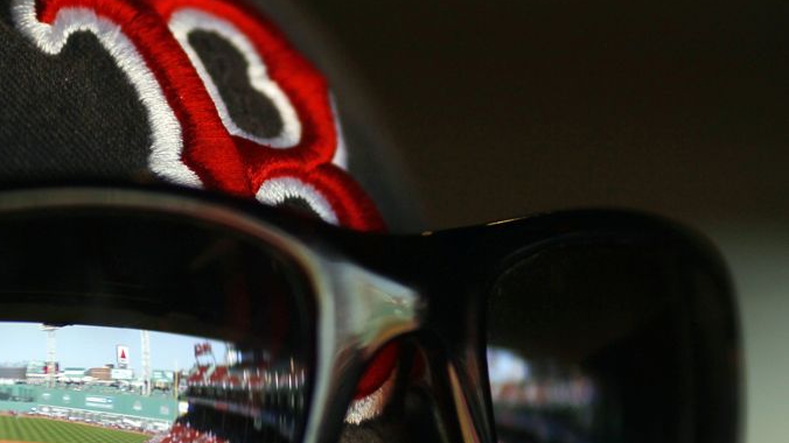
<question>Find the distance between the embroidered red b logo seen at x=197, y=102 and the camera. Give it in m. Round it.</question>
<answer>0.15</answer>
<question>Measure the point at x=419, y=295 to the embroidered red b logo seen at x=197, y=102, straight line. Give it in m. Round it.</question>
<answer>0.03</answer>
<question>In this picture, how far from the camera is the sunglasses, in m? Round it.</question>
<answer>0.15</answer>
